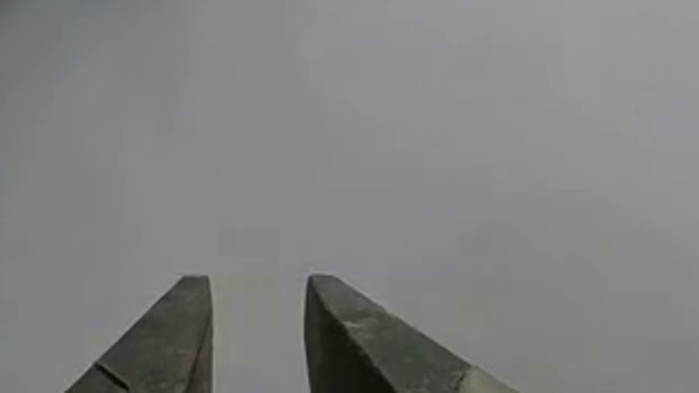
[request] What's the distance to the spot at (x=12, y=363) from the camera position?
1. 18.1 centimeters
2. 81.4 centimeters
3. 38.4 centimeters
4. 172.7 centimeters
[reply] 1
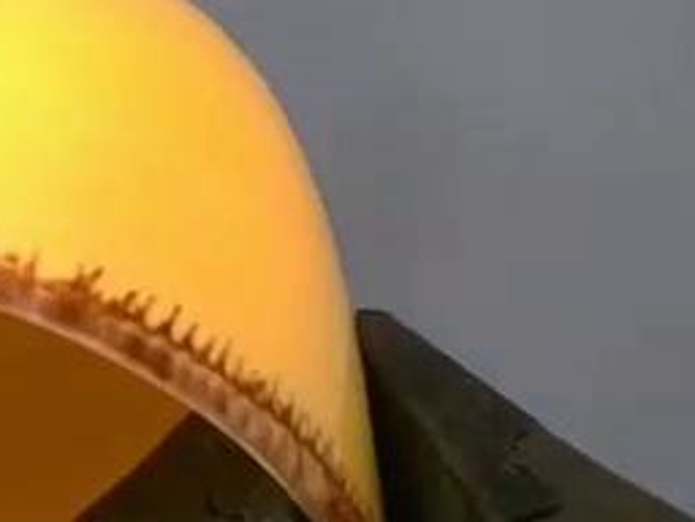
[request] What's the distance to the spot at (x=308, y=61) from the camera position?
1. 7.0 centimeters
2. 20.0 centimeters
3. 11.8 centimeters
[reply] 2
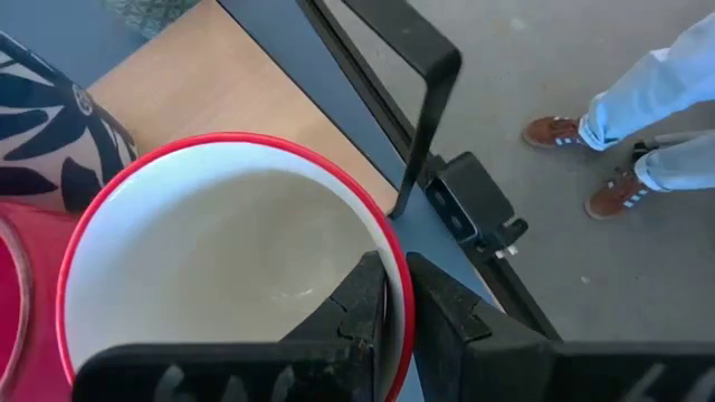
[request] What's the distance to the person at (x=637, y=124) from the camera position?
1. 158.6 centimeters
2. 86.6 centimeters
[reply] 2
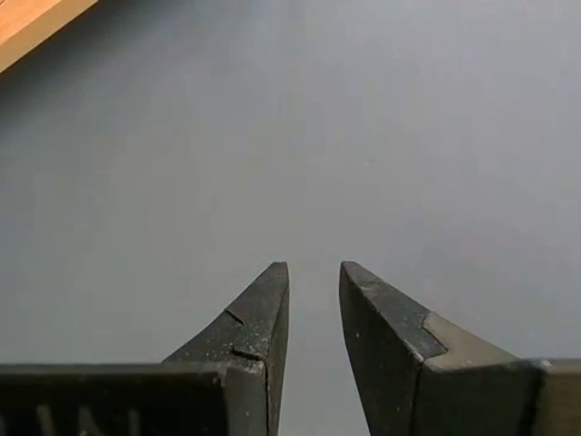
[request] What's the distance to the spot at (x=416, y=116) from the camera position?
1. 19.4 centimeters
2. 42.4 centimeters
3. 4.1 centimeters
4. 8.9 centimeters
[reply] 1
